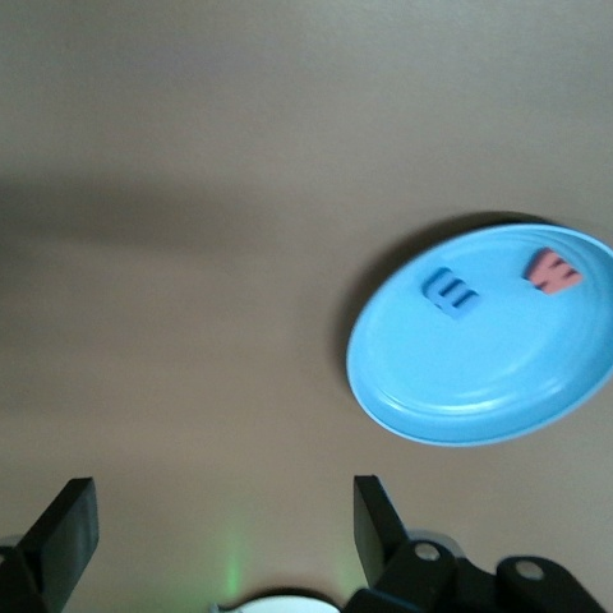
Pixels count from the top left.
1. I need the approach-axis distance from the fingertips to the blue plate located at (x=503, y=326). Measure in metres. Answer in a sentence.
In the pointing direction, the distance still to close between the jaws and the blue plate located at (x=503, y=326) is 0.199 metres.
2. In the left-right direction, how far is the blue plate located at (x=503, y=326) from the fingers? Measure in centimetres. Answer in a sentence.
The arm's lateral step to align the jaws with the blue plate located at (x=503, y=326) is 19.3 centimetres right.
